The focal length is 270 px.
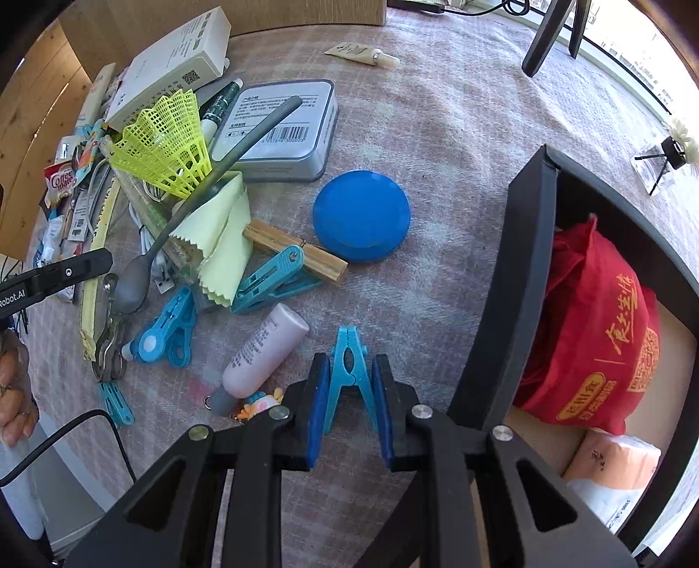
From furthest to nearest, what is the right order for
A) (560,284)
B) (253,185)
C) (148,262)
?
(253,185)
(148,262)
(560,284)

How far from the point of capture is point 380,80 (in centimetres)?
15.2

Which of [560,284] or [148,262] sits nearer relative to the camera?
[560,284]

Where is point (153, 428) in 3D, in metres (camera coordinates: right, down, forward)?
(-0.147, 0.103, 0.142)

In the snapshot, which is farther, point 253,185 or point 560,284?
point 253,185

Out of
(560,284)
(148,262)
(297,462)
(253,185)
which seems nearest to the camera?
(297,462)

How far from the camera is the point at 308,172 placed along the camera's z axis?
0.14 metres

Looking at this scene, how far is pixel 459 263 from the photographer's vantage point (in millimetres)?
133

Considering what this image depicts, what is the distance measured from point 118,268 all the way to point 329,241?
18.1cm

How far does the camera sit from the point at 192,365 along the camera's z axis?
0.469ft

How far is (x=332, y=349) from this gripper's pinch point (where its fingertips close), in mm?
13

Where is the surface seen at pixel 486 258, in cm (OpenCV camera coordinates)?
(7.4, -1.8, 13.2)

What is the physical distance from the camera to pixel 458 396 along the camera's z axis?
0.393ft

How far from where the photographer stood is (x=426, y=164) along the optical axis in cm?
14.1

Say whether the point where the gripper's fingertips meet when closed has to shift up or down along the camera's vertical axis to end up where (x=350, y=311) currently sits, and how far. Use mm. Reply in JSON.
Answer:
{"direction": "up", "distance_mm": 26}

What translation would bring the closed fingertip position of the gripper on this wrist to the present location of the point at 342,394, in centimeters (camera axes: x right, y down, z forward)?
(-0.5, 1.7, 0.3)

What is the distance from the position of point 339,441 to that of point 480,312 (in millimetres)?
102

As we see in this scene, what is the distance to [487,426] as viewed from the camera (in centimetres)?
8.1

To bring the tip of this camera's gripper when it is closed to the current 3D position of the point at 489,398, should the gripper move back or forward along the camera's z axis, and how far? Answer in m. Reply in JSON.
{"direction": "back", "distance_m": 0.044}

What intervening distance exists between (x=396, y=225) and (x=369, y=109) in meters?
0.09

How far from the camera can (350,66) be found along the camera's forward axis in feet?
0.52

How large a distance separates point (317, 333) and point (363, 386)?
1.53 inches

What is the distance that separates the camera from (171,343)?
0.14 meters

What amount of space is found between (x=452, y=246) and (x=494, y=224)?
0.03 metres

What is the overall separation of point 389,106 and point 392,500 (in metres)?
0.25

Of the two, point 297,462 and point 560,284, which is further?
point 560,284

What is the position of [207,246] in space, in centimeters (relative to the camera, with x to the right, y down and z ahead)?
(-6.0, -1.9, 10.1)
